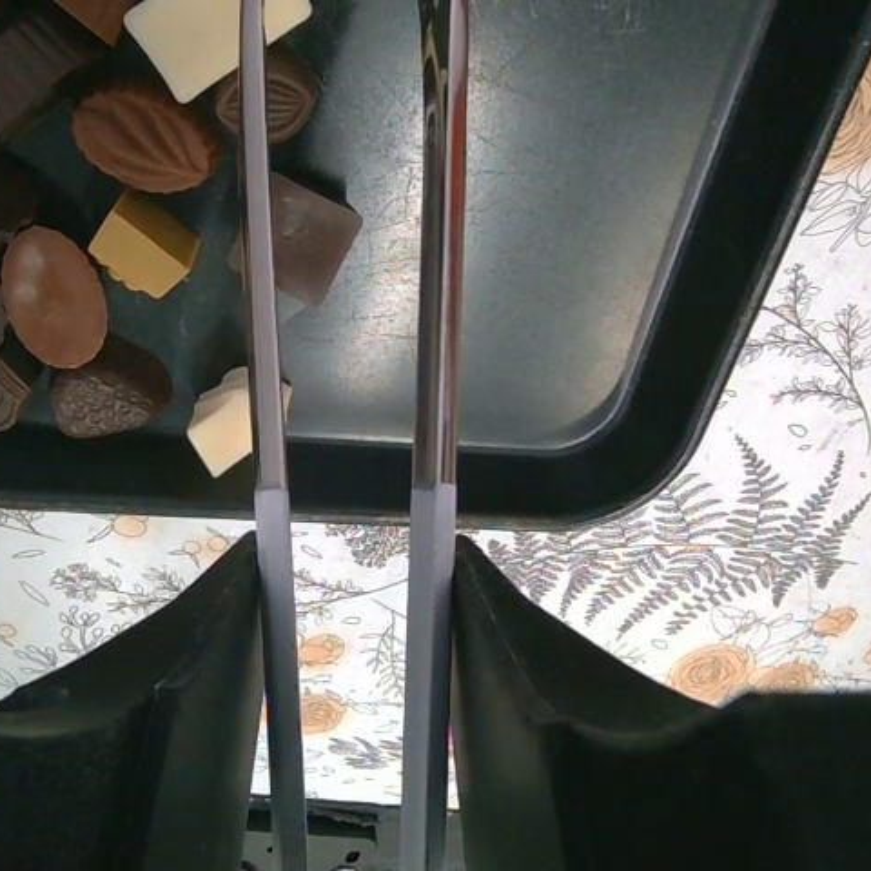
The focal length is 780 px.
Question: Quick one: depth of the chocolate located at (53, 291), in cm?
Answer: ~19.6 centimetres

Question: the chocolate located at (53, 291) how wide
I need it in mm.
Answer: ~25 millimetres

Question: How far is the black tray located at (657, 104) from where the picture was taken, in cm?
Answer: ~20.3 centimetres

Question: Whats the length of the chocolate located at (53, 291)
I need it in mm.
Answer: ~36 millimetres

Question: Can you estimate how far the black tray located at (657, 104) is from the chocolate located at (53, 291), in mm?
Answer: ~163 millimetres

